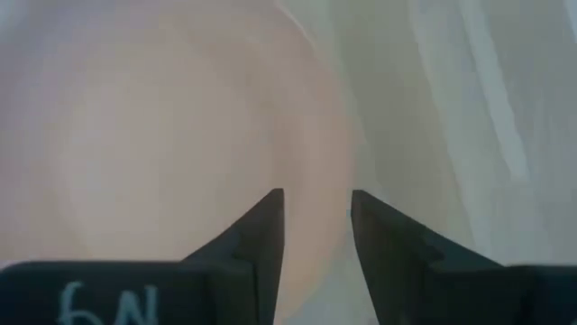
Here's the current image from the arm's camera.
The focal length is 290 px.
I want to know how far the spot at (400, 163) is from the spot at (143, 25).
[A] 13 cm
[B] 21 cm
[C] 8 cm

[B] 21 cm

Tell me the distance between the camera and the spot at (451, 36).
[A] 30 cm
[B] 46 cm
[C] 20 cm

[C] 20 cm

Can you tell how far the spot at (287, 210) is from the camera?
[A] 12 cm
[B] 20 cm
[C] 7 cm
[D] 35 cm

[B] 20 cm

